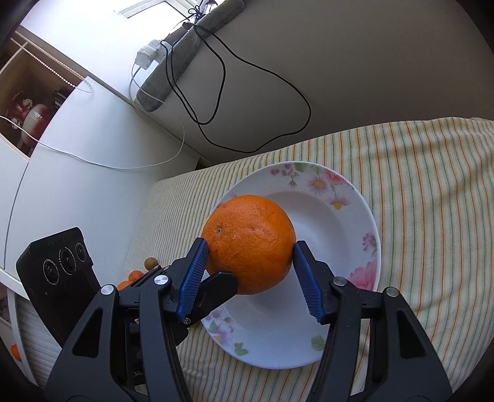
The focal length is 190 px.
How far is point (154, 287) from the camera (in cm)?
6.4
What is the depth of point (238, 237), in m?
0.105
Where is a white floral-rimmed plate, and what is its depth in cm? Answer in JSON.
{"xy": [268, 330], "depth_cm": 12.7}
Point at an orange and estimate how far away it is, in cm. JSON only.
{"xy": [249, 235], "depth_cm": 10.5}
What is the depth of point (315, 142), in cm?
19.8
